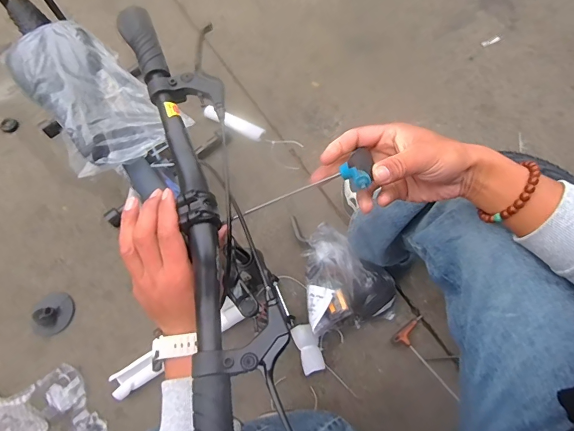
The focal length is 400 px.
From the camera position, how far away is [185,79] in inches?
18.98

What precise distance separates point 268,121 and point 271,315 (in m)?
0.90

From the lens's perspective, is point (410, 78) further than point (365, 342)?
Yes

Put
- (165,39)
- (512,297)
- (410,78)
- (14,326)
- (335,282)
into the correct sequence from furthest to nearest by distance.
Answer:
(165,39) → (410,78) → (14,326) → (335,282) → (512,297)

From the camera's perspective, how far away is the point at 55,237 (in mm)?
1101

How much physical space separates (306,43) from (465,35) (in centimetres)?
51.1

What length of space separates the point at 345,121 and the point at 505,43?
63.4 centimetres

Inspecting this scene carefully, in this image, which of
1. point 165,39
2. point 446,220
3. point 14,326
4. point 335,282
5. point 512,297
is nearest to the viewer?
point 512,297

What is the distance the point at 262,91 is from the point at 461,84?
60.8 cm

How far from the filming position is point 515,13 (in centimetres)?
132.1

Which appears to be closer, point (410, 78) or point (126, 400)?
point (126, 400)

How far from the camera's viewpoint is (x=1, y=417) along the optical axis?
35.94 inches

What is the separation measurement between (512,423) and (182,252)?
421 mm

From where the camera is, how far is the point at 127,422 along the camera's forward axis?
0.89 meters

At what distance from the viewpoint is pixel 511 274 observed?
1.451 ft

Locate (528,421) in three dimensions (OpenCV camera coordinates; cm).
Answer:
(27.3, 23.2, 43.8)

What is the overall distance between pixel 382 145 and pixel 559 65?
3.806 ft

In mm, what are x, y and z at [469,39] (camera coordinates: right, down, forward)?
(584, -562, 1249)

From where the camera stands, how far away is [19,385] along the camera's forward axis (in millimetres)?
932

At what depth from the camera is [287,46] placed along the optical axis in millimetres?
1331

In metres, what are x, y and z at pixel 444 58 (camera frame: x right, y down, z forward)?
(0.498, -0.495, 1.240)

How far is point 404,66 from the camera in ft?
4.10
